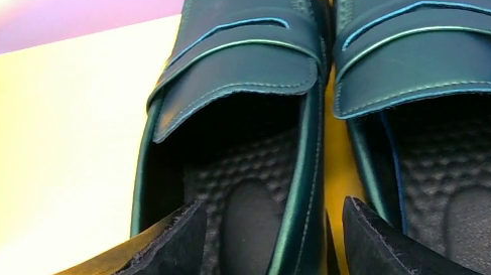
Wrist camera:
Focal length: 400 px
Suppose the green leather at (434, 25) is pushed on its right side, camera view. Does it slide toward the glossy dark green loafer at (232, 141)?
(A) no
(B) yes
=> B
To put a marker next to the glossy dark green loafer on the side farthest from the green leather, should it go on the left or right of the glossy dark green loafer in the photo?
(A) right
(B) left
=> B
